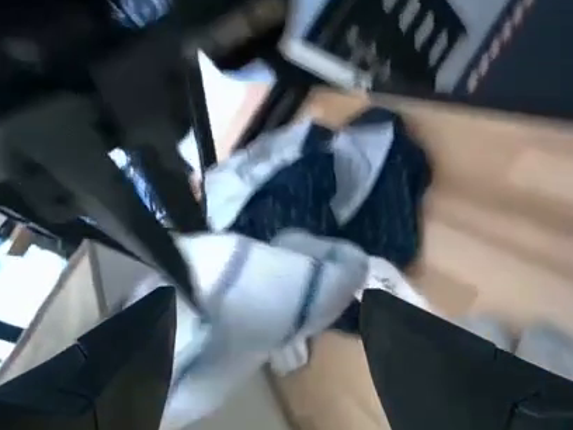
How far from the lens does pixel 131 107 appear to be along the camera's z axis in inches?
5.65

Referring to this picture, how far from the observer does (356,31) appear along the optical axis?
66.5cm

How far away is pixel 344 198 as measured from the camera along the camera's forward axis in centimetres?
44.7

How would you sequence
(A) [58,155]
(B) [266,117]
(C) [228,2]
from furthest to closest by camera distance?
(B) [266,117], (C) [228,2], (A) [58,155]

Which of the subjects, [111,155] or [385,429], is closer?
[111,155]

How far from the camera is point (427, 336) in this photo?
79 millimetres

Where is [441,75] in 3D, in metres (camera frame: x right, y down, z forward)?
(0.242, -0.221, 0.762)

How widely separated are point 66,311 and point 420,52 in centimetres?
61.9

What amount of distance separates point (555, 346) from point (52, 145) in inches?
12.41

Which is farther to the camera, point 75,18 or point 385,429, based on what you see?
point 385,429

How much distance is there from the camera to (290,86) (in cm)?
67.0

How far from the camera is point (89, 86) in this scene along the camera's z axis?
0.460ft

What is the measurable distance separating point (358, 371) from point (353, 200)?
6.17 inches

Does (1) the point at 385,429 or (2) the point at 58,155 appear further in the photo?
(1) the point at 385,429

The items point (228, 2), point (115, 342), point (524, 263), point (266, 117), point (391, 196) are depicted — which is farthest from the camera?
point (266, 117)

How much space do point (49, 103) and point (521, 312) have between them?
1.095ft

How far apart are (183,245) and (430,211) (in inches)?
13.14

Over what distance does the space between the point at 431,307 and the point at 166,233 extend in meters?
0.304

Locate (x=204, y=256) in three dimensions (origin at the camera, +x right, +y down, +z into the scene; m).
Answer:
(-0.026, 0.013, 0.140)

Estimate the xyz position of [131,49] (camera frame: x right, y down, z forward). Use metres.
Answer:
(-0.051, -0.054, 0.146)

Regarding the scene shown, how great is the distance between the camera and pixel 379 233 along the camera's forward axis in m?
0.420

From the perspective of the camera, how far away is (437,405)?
75 mm

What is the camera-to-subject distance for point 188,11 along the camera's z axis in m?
0.157
